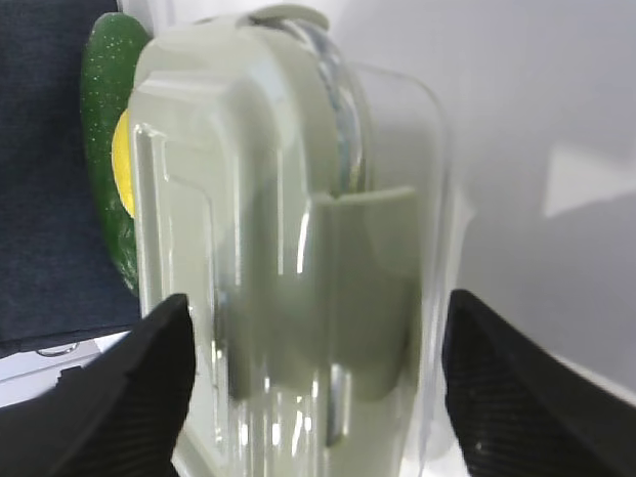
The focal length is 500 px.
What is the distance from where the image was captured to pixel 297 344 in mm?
106

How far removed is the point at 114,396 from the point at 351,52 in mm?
127

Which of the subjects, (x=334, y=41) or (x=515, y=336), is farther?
(x=334, y=41)

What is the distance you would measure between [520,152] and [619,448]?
74 mm

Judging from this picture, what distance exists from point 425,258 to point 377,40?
2.69 inches

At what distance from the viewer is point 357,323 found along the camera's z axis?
10.3 cm

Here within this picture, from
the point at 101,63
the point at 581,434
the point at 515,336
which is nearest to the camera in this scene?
the point at 581,434

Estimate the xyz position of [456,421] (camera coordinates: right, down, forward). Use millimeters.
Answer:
(30, 39, 111)

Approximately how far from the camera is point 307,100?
0.097 m

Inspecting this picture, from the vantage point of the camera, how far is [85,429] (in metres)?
0.069

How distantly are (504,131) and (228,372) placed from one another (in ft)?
0.292

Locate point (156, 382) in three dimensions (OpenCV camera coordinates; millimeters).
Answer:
(-30, 26, 94)

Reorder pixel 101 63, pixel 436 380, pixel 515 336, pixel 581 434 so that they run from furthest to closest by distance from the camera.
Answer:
pixel 101 63 > pixel 436 380 > pixel 515 336 > pixel 581 434

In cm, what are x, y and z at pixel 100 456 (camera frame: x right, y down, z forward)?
(-3.0, 3.0, 7.1)

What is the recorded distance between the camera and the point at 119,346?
94 millimetres

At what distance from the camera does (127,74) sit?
0.966ft

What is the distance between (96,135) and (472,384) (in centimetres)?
27.3

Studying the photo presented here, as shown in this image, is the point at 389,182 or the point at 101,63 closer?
the point at 389,182

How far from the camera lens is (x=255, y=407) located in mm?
118

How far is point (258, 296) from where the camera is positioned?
0.108m

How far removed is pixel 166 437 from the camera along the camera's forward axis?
0.101 meters

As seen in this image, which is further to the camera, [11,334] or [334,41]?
[11,334]

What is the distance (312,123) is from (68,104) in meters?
0.275
